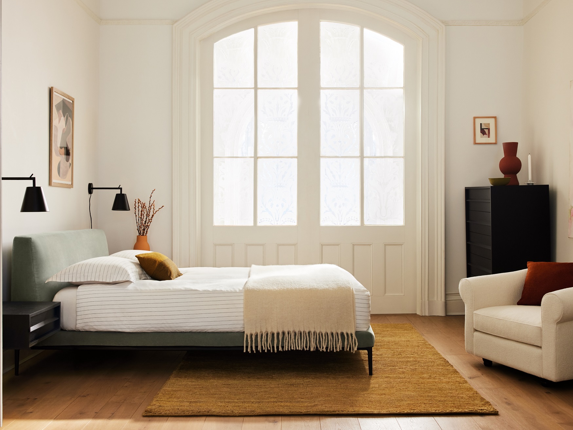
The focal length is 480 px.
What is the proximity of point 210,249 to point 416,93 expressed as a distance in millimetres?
2538

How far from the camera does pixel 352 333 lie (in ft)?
9.43

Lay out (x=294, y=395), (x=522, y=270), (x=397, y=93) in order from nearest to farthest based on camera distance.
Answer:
(x=294, y=395), (x=522, y=270), (x=397, y=93)

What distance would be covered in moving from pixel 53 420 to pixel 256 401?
3.29ft

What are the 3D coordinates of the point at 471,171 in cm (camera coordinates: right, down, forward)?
(179, -42, 455)

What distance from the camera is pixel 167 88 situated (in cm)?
460

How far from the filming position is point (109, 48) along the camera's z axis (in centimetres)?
460

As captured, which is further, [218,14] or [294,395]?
[218,14]

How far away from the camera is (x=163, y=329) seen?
2952 millimetres

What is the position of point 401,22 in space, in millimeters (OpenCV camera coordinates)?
(1115, -1862, 4542)

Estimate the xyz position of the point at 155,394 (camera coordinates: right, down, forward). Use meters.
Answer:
(-0.73, 1.01, 2.73)

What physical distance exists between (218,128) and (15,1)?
1958 mm

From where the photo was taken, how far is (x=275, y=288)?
116 inches

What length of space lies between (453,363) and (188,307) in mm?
1784

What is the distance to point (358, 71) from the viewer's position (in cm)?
467

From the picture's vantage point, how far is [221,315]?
115 inches

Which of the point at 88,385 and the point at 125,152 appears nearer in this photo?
the point at 88,385

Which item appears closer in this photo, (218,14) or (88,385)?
(88,385)

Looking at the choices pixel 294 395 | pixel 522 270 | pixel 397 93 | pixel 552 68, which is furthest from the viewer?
pixel 397 93

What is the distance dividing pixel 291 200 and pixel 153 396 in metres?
2.42

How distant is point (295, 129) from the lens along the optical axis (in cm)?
467

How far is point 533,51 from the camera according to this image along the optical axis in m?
4.31

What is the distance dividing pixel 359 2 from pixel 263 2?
93cm
